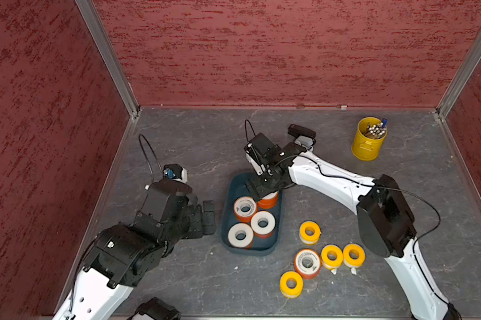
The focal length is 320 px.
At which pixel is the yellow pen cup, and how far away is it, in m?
(371, 131), 0.943 m
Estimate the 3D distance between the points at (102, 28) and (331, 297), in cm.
101.7
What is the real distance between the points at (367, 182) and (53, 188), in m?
0.776
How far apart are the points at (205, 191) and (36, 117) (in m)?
0.479
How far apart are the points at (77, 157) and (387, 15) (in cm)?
99.8
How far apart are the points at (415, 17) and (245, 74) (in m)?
0.574
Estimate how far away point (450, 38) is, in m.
1.038
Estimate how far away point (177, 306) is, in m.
0.803
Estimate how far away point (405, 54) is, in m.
1.082
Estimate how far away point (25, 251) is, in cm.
72.9
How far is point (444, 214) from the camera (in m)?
0.963
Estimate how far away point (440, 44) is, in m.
1.054
